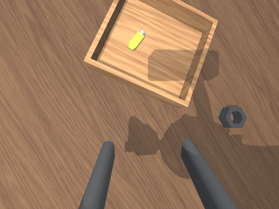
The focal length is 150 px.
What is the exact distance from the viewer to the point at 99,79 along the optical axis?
21.3 cm

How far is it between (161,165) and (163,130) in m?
0.051

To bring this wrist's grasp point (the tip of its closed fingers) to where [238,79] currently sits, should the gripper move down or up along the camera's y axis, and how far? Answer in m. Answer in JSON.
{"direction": "up", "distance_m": 0.083}

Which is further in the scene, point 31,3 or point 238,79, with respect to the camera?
point 238,79

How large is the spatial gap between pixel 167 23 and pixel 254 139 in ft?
0.785

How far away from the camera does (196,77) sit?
0.667 ft

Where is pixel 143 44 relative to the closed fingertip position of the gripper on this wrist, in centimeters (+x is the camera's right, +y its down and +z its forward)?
(-0.1, -13.2, 10.0)

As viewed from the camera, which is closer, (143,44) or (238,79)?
(143,44)

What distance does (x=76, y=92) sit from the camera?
0.206m

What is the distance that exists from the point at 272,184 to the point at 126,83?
0.291 metres

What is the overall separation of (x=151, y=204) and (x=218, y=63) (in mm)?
245

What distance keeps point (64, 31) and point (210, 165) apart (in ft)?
0.980

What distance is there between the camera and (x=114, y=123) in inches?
8.26

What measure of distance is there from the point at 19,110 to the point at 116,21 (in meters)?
0.186

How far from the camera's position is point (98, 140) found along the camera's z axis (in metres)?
0.204

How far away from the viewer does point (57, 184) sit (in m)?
0.190

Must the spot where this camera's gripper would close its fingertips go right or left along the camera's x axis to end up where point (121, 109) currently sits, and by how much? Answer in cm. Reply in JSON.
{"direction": "left", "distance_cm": 3.4}

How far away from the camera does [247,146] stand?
24.0cm

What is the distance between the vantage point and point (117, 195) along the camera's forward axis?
0.201 m

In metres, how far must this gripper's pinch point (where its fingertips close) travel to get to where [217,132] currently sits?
0.160

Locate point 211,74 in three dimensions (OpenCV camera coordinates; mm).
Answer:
(121, -50, 243)

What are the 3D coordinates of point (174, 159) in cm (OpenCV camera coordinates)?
(5.2, 8.2, 21.9)

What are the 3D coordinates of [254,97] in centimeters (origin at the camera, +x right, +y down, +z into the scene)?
(20.0, -1.2, 25.2)

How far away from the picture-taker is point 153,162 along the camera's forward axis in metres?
0.213

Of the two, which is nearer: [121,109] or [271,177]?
[121,109]
